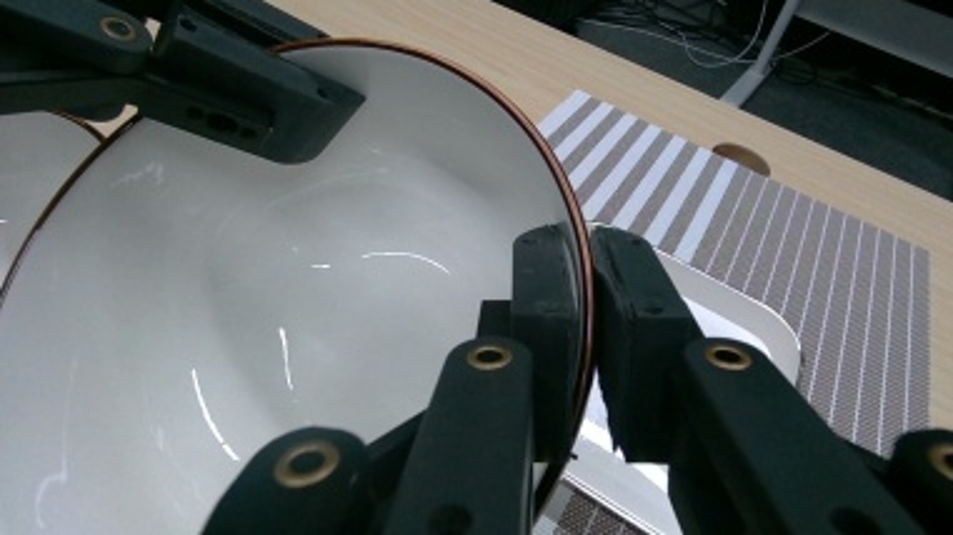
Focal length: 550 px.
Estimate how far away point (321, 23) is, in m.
0.483
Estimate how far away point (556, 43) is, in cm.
53.2
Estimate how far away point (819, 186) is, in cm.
43.7
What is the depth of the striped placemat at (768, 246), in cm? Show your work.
Actual size ≈ 31.3 cm
Opposite edges: (591, 95), (926, 381)
Size in the image = √((926 − 591)² + (381 − 95)²) = 440 px
Depth = focal length × actual size ÷ size in the image = 550 × 31.3 ÷ 440 = 39.1 cm
